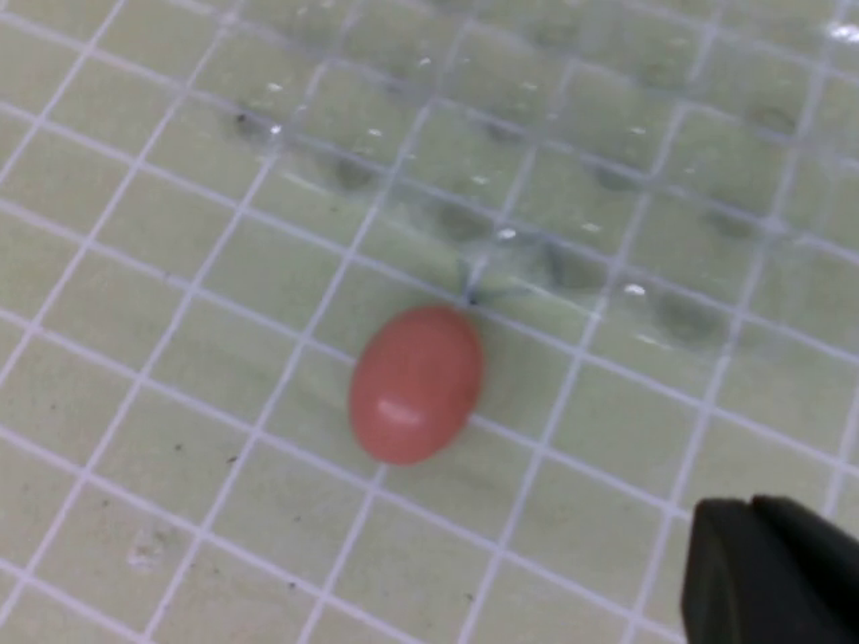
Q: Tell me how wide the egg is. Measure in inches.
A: 1.6
